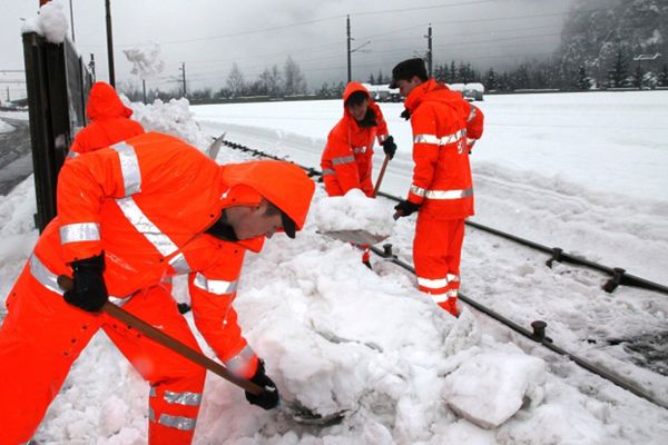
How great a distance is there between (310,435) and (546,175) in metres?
6.81

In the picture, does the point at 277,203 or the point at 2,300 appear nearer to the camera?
the point at 277,203

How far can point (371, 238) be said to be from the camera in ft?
13.8

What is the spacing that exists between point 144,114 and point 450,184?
23.3 ft

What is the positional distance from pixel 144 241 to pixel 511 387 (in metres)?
1.83

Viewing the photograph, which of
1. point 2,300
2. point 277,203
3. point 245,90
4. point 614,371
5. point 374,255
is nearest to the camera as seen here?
point 277,203

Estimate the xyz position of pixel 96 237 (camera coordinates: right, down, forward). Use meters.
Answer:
(-0.95, 0.06, 1.99)

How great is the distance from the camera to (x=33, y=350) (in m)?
2.11

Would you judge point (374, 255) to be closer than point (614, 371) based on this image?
No

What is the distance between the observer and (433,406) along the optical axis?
2.59m

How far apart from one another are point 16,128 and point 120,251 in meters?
27.5

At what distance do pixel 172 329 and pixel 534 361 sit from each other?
72.5 inches

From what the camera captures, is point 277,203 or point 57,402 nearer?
point 277,203

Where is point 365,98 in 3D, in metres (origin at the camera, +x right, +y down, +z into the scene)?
(0.32, -1.26, 5.04)

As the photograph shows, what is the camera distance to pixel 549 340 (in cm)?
375

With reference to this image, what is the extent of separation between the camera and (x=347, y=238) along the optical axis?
169 inches

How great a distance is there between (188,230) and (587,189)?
258 inches

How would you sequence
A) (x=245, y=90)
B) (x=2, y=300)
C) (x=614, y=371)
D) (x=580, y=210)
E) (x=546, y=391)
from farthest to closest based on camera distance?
(x=245, y=90) → (x=580, y=210) → (x=2, y=300) → (x=614, y=371) → (x=546, y=391)

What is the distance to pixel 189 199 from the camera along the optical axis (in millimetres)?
2139

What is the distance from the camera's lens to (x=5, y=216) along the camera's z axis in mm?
7555

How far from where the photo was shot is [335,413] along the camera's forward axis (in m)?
2.60

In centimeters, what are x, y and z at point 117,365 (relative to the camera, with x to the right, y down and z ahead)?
(-145, 96, 333)

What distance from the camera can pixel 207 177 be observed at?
218 centimetres
